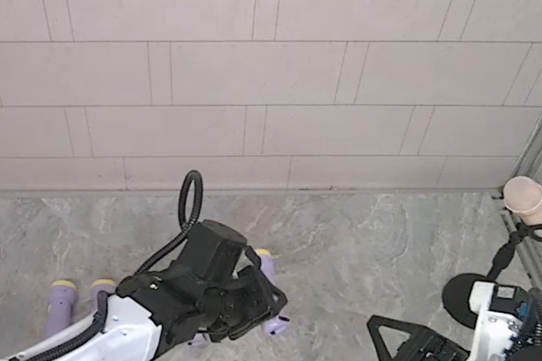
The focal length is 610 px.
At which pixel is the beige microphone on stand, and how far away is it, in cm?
(524, 195), 82.3 cm
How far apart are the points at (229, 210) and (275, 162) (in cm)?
13.2
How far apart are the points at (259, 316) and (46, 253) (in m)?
0.51
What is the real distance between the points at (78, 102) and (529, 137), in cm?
83.3
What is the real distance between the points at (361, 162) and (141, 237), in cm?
45.4
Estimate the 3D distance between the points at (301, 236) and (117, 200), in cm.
36.1
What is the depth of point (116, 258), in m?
1.11
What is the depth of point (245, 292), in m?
0.76
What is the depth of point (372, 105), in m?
1.11
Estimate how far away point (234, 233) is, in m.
0.69
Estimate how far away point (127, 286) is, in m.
0.64
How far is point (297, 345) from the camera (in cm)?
99.9
